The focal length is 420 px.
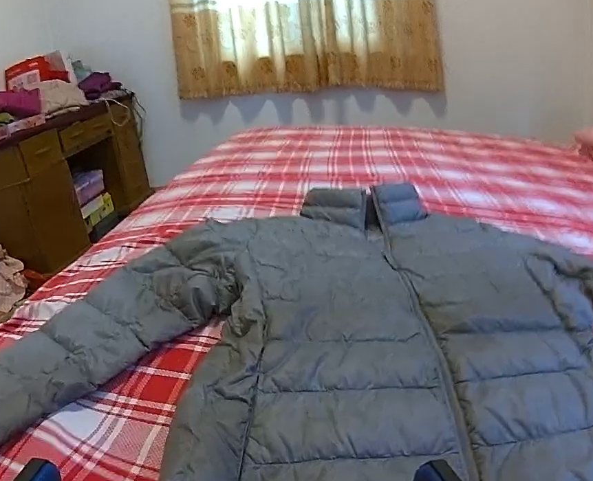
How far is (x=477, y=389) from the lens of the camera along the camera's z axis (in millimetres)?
327

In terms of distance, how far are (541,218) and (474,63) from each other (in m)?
1.794

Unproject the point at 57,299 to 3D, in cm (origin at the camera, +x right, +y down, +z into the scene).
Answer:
(-33.8, 7.3, 53.0)

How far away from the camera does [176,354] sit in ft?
1.356

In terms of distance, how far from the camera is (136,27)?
7.407 feet

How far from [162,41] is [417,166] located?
1.955 metres

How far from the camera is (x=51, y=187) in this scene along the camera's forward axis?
1.678 m

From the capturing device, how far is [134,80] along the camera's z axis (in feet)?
7.887

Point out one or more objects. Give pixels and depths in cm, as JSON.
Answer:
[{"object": "grey jacket", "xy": [377, 409], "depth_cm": 31.7}, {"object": "red plaid bed", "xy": [473, 175], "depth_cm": 97.4}]

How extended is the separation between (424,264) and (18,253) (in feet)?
5.961

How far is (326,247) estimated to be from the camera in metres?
0.571

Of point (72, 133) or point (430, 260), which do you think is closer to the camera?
point (430, 260)

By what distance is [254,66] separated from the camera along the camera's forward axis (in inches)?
89.49

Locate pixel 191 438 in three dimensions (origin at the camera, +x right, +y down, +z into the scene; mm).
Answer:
(-77, 148, 285)

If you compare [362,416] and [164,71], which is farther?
[164,71]

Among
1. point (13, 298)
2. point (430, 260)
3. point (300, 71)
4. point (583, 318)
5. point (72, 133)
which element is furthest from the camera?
point (300, 71)

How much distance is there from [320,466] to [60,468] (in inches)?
8.45

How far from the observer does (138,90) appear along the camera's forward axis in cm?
243.1
